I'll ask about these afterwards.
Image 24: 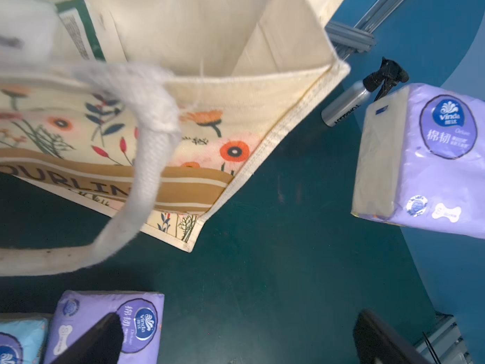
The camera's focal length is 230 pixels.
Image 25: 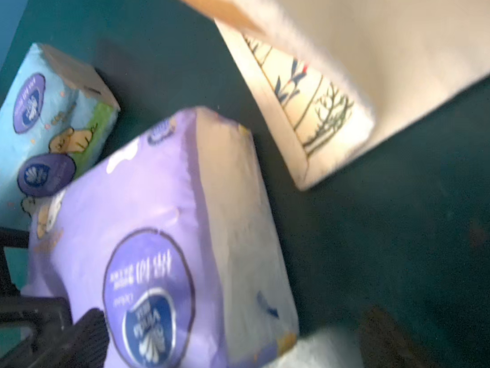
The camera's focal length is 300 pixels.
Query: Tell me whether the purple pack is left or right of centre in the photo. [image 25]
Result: Left.
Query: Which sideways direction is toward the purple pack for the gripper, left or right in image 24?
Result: Right.
